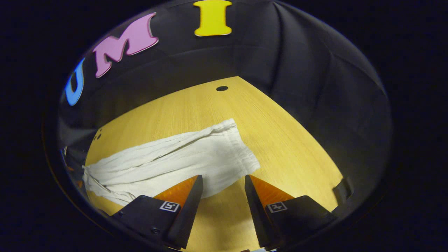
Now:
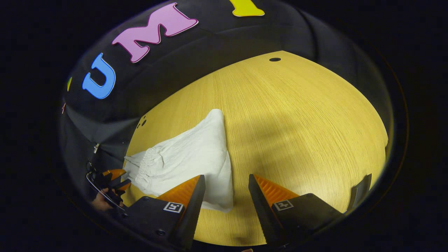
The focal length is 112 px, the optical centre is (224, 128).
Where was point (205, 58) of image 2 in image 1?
[156, 81]
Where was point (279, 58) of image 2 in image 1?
[226, 87]
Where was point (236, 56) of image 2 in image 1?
[185, 81]
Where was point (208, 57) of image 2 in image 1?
[159, 80]
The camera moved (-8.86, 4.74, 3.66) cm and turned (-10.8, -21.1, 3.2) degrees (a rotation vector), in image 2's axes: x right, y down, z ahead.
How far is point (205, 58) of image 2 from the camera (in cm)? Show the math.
Same point in image 1: (156, 81)
Lens distortion: too large to triangulate
Depth by eye ~ 42.2 cm
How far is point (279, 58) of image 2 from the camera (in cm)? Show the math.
Same point in image 1: (226, 87)
Lens distortion: too large to triangulate
Depth by eye ~ 36.0 cm
